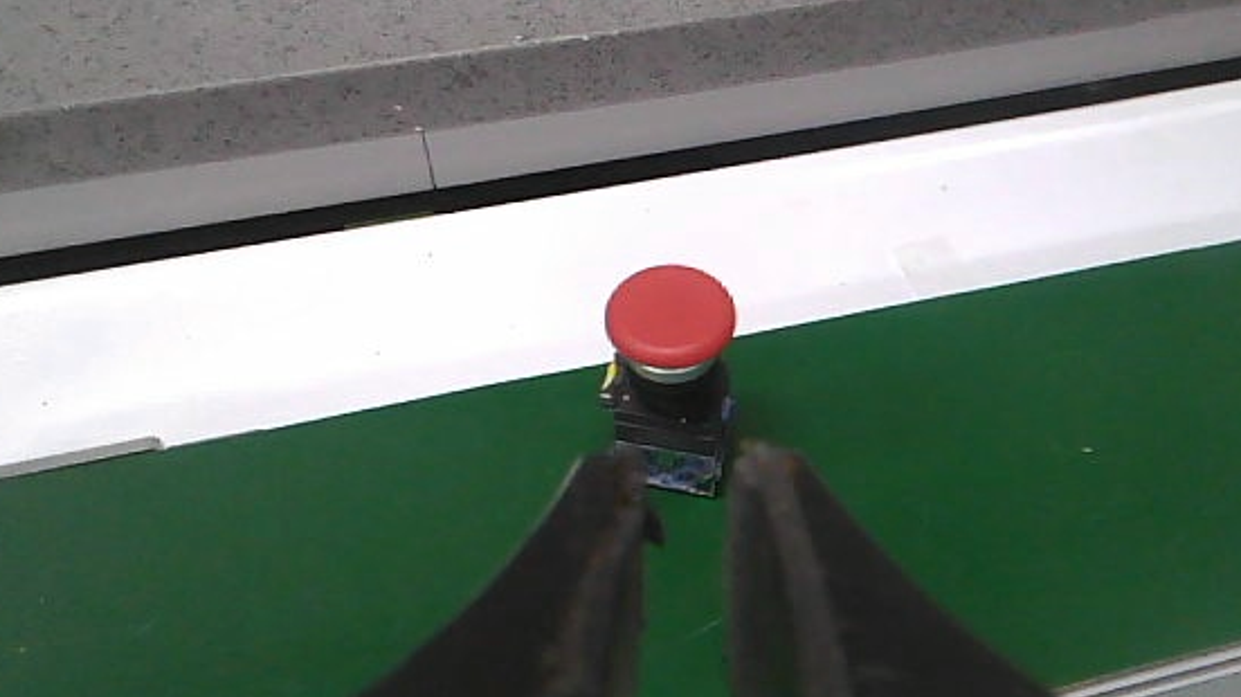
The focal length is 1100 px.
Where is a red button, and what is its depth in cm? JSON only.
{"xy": [668, 315], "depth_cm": 31.5}
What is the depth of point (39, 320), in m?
0.50
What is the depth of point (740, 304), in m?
0.51
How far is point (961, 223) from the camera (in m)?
0.54
